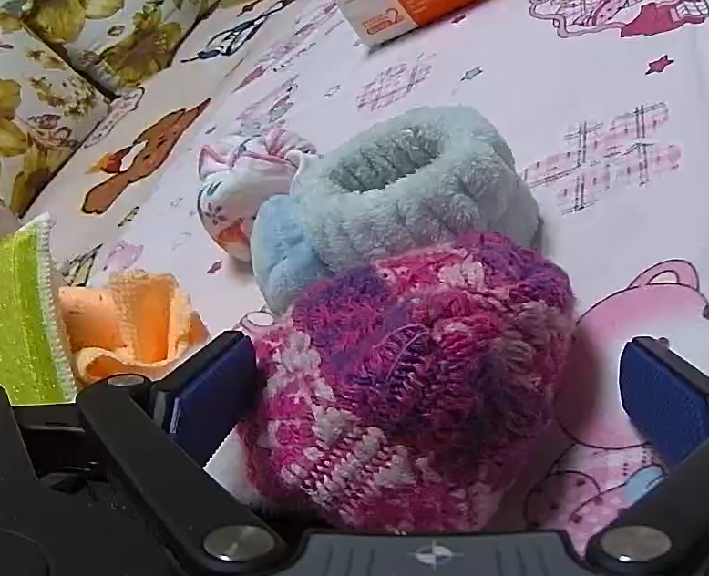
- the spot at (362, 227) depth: 17 cm
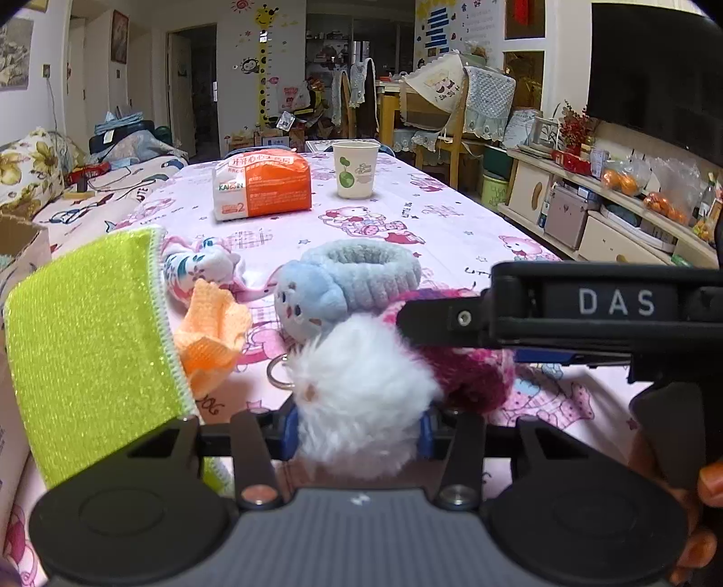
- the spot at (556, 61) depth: 106 cm
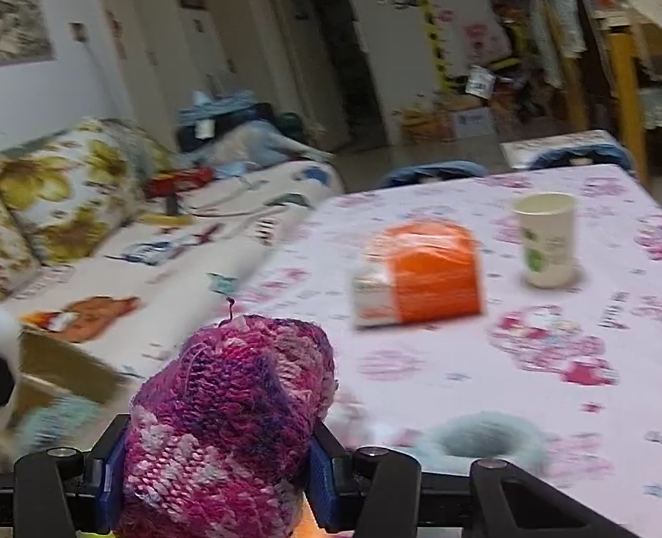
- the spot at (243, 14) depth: 317 cm
